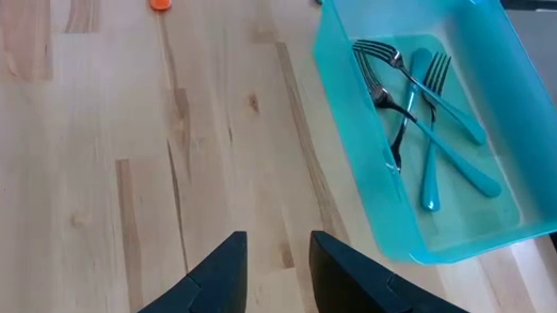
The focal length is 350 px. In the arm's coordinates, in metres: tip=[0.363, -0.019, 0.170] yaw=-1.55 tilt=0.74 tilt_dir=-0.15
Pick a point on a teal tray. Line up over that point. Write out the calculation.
Teal tray: at (528, 156)
Where the gripper would land: (232, 293)
Gap right in the image ≈ 0.291 m
Gap up in the image ≈ 0.131 m
Image right, in the arm's axes = (cos(yaw), sin(yaw)) = (cos(-1.55), sin(-1.55)) = (0.021, -1.000)
Image up, in the arm's axes = (-sin(yaw), cos(yaw)) = (1.000, 0.021)
Move = gap right * image right + gap up * image up = 0.291 * (0.021, -1.000) + 0.131 * (1.000, 0.021) = (0.137, -0.288) m
Target = tip + move = (0.363, -0.019) + (0.137, -0.288) = (0.500, -0.307) m
Distance to move = sqrt(0.137^2 + (-0.288)^2) = 0.319 m
Lined up before the move (within 0.02 m)? 0.319 >= 0.02, so no
